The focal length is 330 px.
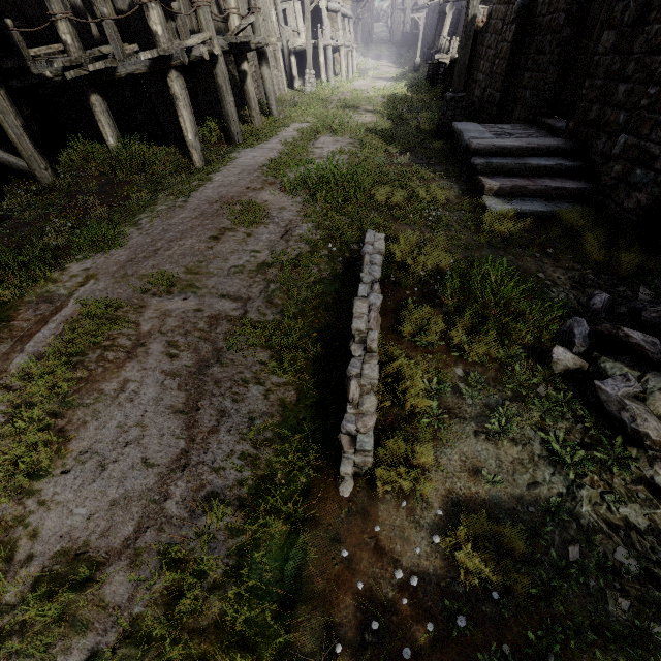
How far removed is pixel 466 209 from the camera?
23.1 feet

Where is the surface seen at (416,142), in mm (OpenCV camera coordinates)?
(2748, -6006, 10531)

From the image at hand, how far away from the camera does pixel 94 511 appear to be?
2.76 meters

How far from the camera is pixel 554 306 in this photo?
427 centimetres

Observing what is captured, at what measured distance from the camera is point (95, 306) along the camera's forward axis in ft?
14.9

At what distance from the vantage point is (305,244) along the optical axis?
18.8ft

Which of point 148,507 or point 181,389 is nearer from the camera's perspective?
point 148,507

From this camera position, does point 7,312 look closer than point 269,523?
No

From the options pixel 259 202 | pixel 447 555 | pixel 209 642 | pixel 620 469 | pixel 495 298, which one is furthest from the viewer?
pixel 259 202

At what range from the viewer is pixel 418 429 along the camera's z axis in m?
3.44

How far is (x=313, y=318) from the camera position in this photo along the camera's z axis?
4.46m

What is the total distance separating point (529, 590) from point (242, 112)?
18.9m

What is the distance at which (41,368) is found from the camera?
3.76m

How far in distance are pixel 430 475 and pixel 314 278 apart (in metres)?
3.16

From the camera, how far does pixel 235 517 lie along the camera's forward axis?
2682 millimetres

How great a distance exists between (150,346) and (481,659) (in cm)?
426

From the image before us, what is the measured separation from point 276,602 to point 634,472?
3.36 metres

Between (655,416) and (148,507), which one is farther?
(655,416)

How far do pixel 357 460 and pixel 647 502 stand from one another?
2.57 meters

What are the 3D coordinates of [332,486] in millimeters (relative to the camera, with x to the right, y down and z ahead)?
(14, 1451, 3064)

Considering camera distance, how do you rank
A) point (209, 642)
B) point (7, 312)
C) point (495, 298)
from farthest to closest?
point (7, 312), point (495, 298), point (209, 642)

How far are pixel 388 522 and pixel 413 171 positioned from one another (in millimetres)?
8547

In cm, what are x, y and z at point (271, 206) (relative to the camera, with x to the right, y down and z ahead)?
(-125, -261, 693)
